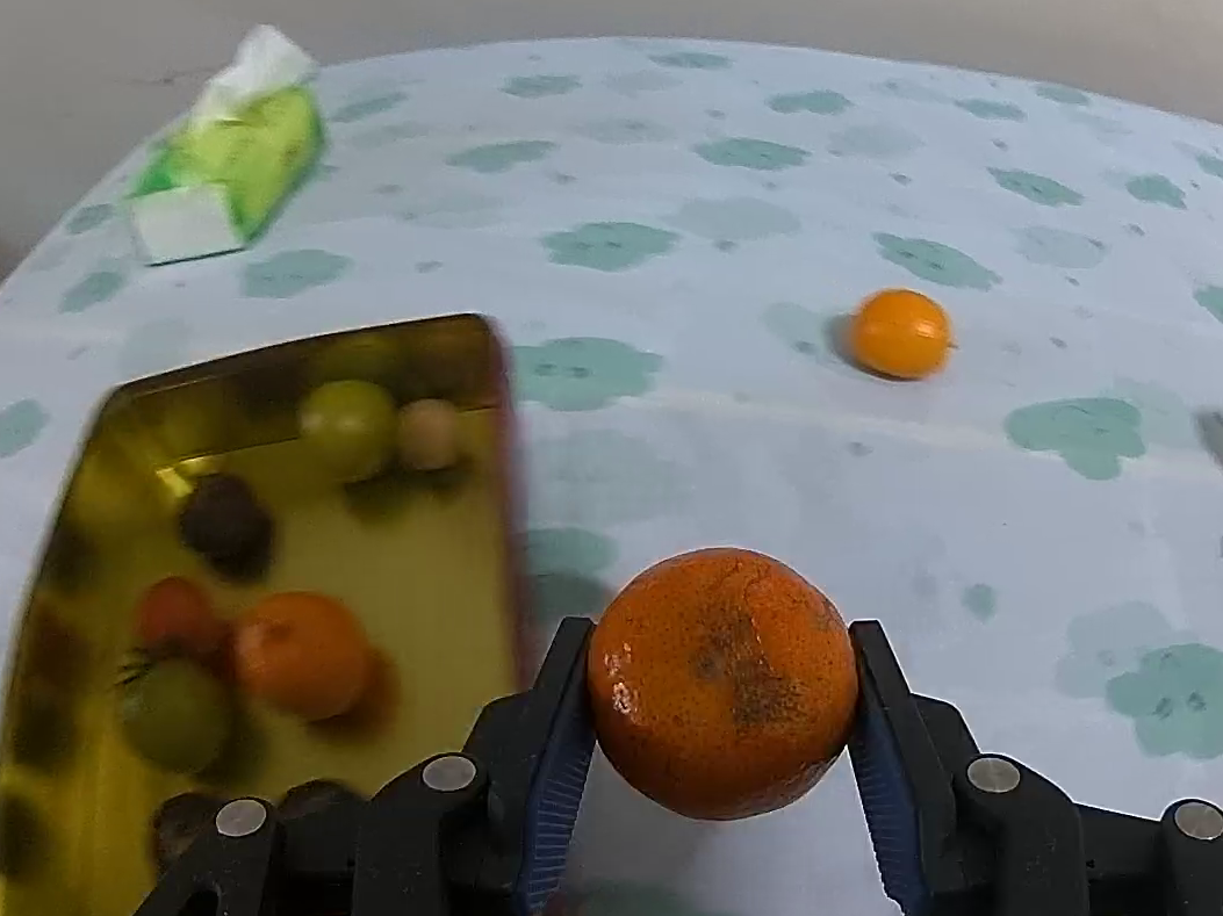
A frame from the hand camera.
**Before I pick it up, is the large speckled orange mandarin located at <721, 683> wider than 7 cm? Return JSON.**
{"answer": false}

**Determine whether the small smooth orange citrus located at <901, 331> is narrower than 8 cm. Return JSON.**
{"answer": true}

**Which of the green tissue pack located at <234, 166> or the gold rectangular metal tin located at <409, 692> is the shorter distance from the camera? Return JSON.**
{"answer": "gold rectangular metal tin"}

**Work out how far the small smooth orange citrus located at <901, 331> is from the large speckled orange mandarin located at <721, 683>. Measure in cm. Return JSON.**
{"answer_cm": 20.7}

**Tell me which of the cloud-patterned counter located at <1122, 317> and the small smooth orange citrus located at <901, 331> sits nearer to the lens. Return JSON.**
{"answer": "small smooth orange citrus"}

